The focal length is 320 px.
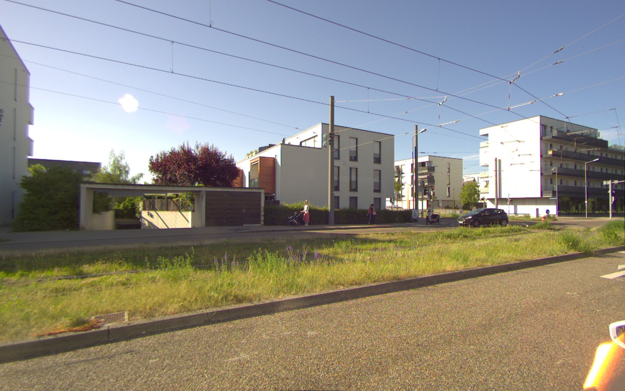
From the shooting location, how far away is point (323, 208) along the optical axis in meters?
25.7

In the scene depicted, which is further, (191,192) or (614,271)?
(191,192)

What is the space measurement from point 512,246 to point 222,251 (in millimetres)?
8629

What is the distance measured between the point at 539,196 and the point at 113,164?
71.3 metres

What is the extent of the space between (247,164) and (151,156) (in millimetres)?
9715

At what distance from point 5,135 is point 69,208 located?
31.6 feet

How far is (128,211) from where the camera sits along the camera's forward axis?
3741 cm

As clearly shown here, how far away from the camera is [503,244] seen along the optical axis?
10.8m

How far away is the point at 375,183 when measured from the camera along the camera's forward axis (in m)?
34.1

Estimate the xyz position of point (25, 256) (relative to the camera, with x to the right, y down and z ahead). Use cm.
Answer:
(-790, 153, 876)

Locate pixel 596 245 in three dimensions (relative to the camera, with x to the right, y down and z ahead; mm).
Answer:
(8916, 1458, 10157)

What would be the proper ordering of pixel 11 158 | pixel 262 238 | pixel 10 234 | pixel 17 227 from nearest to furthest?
pixel 262 238, pixel 10 234, pixel 17 227, pixel 11 158

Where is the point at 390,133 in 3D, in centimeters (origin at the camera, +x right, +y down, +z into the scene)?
(832, -681, 3509)

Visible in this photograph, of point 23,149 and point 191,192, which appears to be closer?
point 191,192

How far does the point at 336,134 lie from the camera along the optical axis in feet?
103

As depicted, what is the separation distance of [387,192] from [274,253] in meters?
26.9

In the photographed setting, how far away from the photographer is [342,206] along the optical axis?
2702 centimetres

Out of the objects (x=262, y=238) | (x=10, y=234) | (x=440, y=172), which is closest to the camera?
(x=262, y=238)

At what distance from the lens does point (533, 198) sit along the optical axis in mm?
56146

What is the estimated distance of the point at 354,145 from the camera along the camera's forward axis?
3254 centimetres

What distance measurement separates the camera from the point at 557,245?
9.55 meters

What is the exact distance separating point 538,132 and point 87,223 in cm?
6353

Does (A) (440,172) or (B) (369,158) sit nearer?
(B) (369,158)
